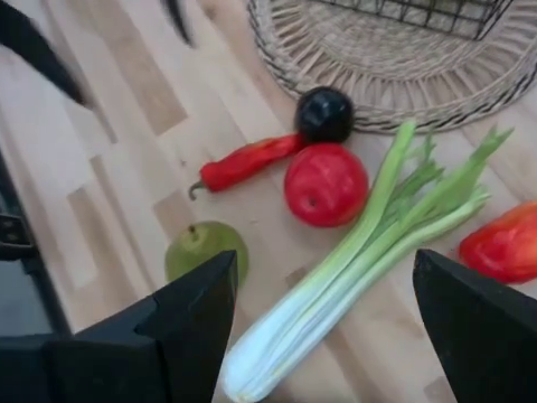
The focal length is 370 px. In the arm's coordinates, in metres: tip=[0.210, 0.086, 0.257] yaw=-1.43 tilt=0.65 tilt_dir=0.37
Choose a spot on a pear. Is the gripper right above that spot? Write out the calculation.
Pear: at (208, 239)
Going straight down, the gripper lands at: (347, 290)
Gap right in the image ~ -0.113 m
Gap up in the image ~ 0.040 m
Image right, in the arm's axes = (cos(yaw), sin(yaw)) = (cos(-1.43), sin(-1.43)) = (0.140, -0.990)
Image up, in the arm's axes = (-sin(yaw), cos(yaw)) = (0.990, 0.140)
Move = gap right * image right + gap up * image up = -0.113 * (0.140, -0.990) + 0.040 * (0.990, 0.140) = (0.024, 0.117) m
Goal = tip + move = (0.210, 0.086) + (0.024, 0.117) = (0.234, 0.203) m
Distance to move = sqrt(0.024**2 + 0.117**2) = 0.119 m
Lined up (within 0.02 m)? 0.119 >= 0.02, so no
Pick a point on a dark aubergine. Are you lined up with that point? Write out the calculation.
Dark aubergine: at (326, 108)
Going straight down, the gripper lands at: (347, 290)
Gap right in the image ~ -0.014 m
Gap up in the image ~ 0.173 m
Image right, in the arm's axes = (cos(yaw), sin(yaw)) = (cos(-1.43), sin(-1.43)) = (0.140, -0.990)
Image up, in the arm's axes = (-sin(yaw), cos(yaw)) = (0.990, 0.140)
Move = gap right * image right + gap up * image up = -0.014 * (0.140, -0.990) + 0.173 * (0.990, 0.140) = (0.169, 0.038) m
Goal = tip + move = (0.210, 0.086) + (0.169, 0.038) = (0.379, 0.124) m
Distance to move = sqrt(0.169**2 + 0.038**2) = 0.173 m
Lined up (within 0.02 m)? 0.173 >= 0.02, so no
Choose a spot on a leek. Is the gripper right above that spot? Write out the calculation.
Leek: at (405, 218)
Going straight down, the gripper lands at: (347, 290)
Gap right in the image ~ 0.057 m
Gap up in the image ~ 0.065 m
Image right, in the arm's axes = (cos(yaw), sin(yaw)) = (cos(-1.43), sin(-1.43)) = (0.140, -0.990)
Image up, in the arm's axes = (-sin(yaw), cos(yaw)) = (0.990, 0.140)
Move = gap right * image right + gap up * image up = 0.057 * (0.140, -0.990) + 0.065 * (0.990, 0.140) = (0.072, -0.047) m
Goal = tip + move = (0.210, 0.086) + (0.072, -0.047) = (0.282, 0.039) m
Distance to move = sqrt(0.072**2 + (-0.047)**2) = 0.086 m
Lined up (within 0.02 m)? 0.086 >= 0.02, so no
